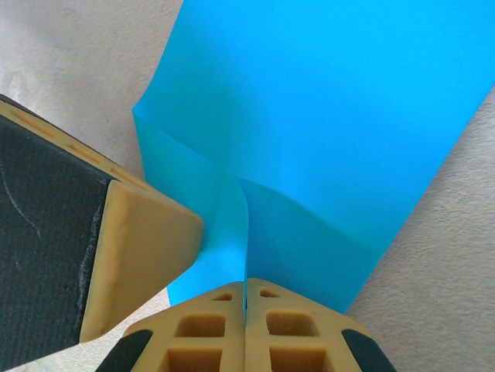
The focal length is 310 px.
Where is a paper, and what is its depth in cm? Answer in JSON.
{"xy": [333, 101], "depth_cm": 8.3}
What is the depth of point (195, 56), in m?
0.105
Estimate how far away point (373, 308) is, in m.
0.079
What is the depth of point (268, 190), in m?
0.092
